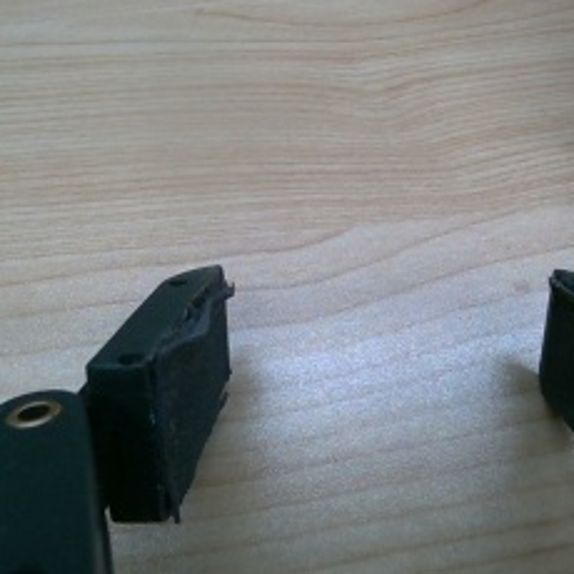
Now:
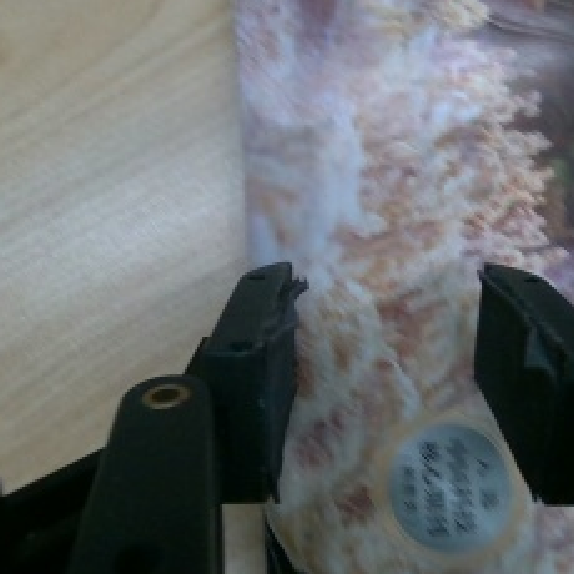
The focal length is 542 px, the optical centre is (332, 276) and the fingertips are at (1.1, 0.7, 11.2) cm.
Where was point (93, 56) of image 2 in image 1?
[558, 8]
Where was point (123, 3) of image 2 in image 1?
out of view
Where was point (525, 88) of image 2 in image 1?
out of view
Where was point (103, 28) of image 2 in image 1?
out of view
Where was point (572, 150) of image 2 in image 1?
out of view
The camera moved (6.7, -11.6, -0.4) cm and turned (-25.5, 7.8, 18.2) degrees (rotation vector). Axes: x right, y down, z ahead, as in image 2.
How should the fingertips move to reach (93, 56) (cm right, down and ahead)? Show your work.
In image 1: (558, 8)
Lens distortion: small
Without the rotation = (558, 8) rotated by (25.5, -7.8, -18.2) degrees = (379, -468)
Disparity in y = -468 - 56 = -524 px
Pixels from centre = -468 - 276 = -744 px
Depth = (focal length * move down - pixels from centre * move ahead) / disparity = (542 * (-11.6) - (-744) * (-0.4)) / (-524) = (-6287.2 - 297.6) / (-524) = -6584.8 / (-524) = 12.6 cm
Right of the camera = (x - centre x) * depth / focal length = (93 - 332) * 12.6 / 542 = -5.6 cm
Down from the camera = (y - centre y) * depth / focal length = (56 - 276) * 12.6 / 542 = -5.1 cm
Offset = (right, down, depth) - fingertips = (-5.6, -5.1, 12.6) - (1.1, 0.7, 11.2) = (-6.7, -5.8, 1.4) cm
Between the fingers? no
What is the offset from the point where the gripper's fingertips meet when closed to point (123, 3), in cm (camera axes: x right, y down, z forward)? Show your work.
In image 1: out of view, so can't triangulate
Estimated depth ~ 12.7 cm
Right of the camera = (x - centre x) * depth / focal length = (123 - 332) * 12.7 / 542 = -4.9 cm
Down from the camera = (y - centre y) * depth / focal length = (3 - 276) * 12.7 / 542 = -6.4 cm
Offset = (right, down, depth) - fingertips = (-4.9, -6.4, 12.7) - (1.1, 0.7, 11.2) = (-6.0, -7.1, 1.5) cm
Between the fingers? no
